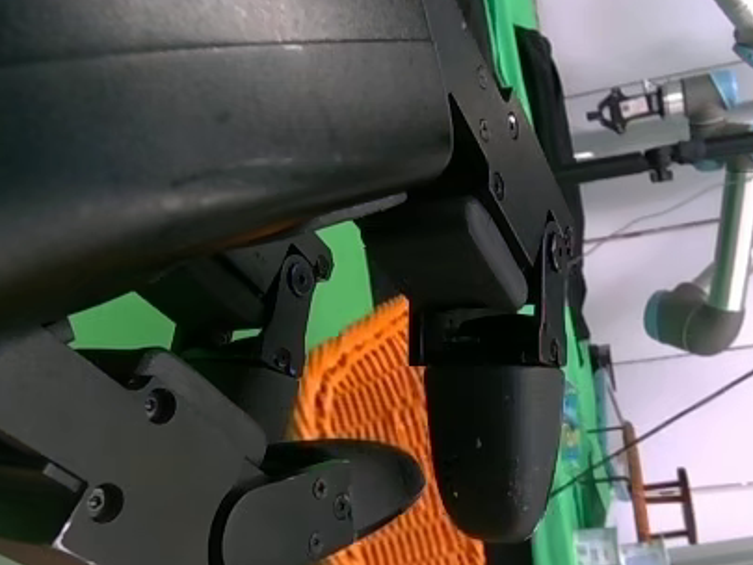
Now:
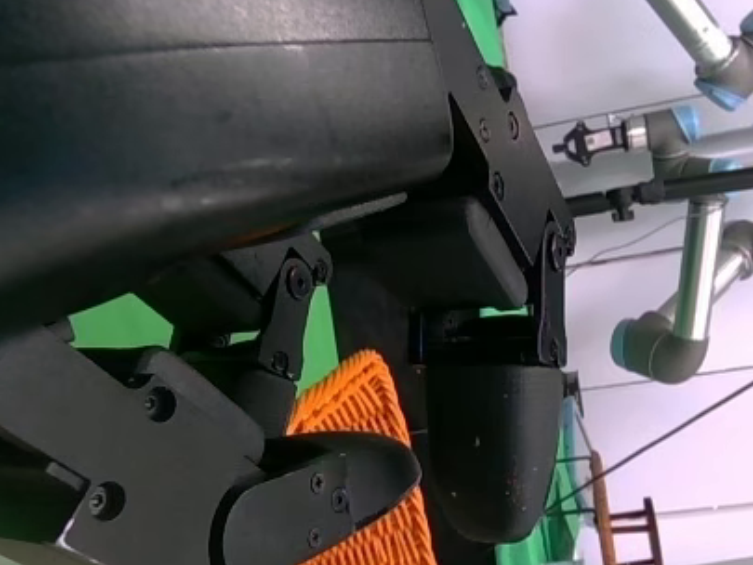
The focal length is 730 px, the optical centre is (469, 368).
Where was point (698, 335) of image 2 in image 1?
[734, 306]
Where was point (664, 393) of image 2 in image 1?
[699, 365]
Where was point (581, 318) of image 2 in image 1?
[612, 291]
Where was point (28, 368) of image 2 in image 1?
on the gripper
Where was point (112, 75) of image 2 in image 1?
on the gripper
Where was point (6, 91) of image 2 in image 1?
on the gripper
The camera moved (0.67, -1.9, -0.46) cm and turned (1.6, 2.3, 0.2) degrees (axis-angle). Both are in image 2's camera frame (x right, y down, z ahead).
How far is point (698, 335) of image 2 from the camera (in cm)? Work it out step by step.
Match in image 1: (734, 306)
Lens distortion: small
Corrected for the turn = (734, 306) rotated by (-1.6, -2.3, -0.2) degrees = (701, 326)
Parallax in y = 326 - 335 = -9 px, too small to triangulate
Estimated depth ≈ 144.5 cm
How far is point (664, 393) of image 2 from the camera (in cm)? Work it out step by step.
Match in image 1: (699, 365)
Lens distortion: small
Corrected for the turn = (699, 365) rotated by (-1.6, -2.3, -0.2) degrees = (667, 385)
Parallax in y = 385 - 393 = -8 px, too small to triangulate
Estimated depth ≈ 204.4 cm
